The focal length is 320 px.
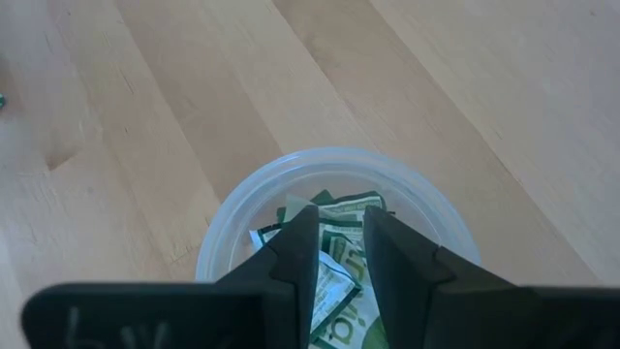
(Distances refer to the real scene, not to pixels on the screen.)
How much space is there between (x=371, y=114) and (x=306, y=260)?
0.12 m

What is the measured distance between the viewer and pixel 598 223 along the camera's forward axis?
0.473 ft

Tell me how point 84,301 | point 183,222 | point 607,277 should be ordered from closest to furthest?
point 84,301 → point 607,277 → point 183,222

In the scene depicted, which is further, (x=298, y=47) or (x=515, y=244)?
(x=298, y=47)

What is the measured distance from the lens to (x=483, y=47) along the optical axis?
17.0 centimetres

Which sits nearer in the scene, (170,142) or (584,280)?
(584,280)

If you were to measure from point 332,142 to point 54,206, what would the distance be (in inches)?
7.25

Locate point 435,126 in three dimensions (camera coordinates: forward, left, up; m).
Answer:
(0.167, -0.067, 0.025)

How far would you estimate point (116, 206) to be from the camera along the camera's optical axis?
0.19 m

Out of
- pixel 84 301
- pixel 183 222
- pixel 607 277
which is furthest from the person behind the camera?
pixel 183 222

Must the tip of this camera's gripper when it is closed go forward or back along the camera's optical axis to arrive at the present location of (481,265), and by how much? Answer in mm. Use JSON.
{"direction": "forward", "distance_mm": 41}

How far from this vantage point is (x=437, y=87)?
171 millimetres

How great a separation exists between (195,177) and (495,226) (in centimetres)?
16.4

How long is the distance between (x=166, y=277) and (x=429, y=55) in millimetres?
195

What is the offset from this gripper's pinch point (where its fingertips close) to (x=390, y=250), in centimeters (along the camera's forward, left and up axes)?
(-2.9, -1.0, -0.1)

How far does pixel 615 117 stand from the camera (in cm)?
15.1

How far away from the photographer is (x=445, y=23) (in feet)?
0.58

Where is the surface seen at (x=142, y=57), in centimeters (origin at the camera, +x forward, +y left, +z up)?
(21.3, 11.3, 7.9)

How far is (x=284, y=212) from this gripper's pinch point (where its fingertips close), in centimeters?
3.6

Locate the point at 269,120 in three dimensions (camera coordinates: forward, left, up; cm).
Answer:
(18.6, 2.3, 3.2)

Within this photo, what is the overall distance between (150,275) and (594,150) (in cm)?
24.2

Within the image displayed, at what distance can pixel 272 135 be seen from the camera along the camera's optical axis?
18.3 cm

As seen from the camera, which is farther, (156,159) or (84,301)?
(156,159)

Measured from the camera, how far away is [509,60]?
0.17 metres

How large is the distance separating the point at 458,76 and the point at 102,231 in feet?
0.75

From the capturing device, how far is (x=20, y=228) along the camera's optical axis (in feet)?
0.67

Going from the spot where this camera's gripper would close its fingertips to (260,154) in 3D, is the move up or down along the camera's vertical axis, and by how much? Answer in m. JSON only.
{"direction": "up", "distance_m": 0.030}
